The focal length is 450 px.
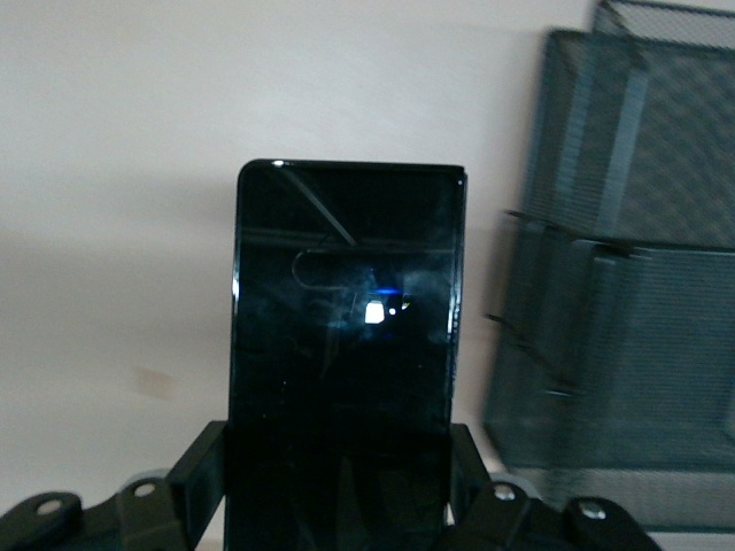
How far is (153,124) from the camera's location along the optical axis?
1.044 ft

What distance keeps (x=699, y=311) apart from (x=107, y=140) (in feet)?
1.668

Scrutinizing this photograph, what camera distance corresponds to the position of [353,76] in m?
0.323

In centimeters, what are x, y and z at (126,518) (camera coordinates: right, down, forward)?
(-5.6, 5.5, 10.0)

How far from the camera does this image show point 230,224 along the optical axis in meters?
0.341

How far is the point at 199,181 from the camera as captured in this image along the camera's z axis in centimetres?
33.1

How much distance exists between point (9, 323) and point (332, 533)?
1.147 feet

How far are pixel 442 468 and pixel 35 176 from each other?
1.152 ft

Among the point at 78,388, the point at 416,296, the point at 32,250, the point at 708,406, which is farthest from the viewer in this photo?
the point at 708,406

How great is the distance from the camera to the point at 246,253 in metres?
0.124

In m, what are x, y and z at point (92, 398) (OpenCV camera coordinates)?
(-0.231, 0.101, 0.366)

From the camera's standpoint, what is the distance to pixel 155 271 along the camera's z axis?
0.345 meters

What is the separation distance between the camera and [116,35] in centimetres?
30.2

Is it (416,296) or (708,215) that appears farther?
(708,215)

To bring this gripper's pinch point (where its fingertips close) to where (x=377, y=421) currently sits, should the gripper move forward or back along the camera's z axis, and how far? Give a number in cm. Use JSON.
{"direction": "back", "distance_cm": 3.8}

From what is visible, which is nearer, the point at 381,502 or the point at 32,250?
the point at 381,502

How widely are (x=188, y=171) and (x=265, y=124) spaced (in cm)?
6.7

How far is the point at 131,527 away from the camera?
0.315 feet

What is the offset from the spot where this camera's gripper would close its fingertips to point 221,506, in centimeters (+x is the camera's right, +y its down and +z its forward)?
(-12.1, 14.2, 22.4)

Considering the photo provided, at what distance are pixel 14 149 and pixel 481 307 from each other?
0.372 m

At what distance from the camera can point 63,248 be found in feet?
1.096

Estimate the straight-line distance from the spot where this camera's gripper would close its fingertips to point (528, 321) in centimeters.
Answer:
22.0

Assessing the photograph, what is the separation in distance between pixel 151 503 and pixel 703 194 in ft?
1.454

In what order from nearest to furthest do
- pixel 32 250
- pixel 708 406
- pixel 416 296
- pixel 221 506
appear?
pixel 416 296 < pixel 32 250 < pixel 221 506 < pixel 708 406

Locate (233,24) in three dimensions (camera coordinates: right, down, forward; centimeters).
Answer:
(-9.5, -17.6, 30.7)

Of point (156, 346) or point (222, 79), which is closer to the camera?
point (222, 79)

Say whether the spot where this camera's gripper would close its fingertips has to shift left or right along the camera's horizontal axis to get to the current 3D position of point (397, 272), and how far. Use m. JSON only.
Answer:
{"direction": "right", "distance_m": 0.018}
